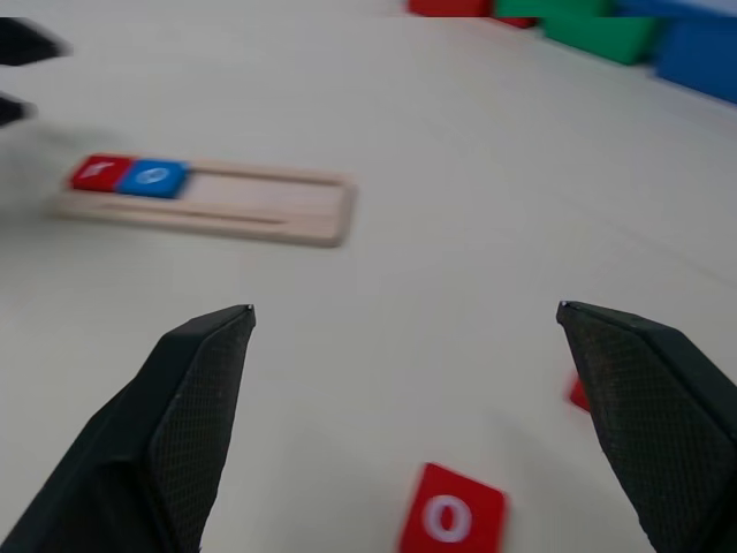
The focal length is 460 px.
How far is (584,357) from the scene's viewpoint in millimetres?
94

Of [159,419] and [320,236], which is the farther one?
[320,236]

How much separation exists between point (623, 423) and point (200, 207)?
246mm

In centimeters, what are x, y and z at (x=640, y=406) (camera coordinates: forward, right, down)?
(7.4, 4.6, 2.2)

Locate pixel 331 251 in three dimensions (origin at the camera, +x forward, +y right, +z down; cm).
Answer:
(26.1, -1.8, -1.3)

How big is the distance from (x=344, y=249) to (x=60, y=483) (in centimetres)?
21.4

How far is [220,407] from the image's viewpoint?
0.082m

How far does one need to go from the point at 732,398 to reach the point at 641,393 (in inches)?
0.51

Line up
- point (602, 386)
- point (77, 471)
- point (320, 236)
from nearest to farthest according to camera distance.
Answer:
point (77, 471), point (602, 386), point (320, 236)

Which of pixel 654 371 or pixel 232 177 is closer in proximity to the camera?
pixel 654 371

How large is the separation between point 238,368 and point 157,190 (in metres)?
0.208

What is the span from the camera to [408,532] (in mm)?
142

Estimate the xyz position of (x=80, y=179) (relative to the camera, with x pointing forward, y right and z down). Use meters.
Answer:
(0.270, -0.169, -0.058)

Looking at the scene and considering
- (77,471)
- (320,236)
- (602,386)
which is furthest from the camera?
(320,236)

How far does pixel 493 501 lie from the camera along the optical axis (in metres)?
0.150

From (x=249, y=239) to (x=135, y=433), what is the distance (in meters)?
0.217

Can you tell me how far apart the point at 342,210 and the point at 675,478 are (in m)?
0.237

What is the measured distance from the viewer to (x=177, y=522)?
0.063 m

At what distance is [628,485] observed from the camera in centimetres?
7.8

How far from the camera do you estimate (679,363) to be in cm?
6.9

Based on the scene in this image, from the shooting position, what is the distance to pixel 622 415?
7.9 centimetres

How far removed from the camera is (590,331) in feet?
0.301
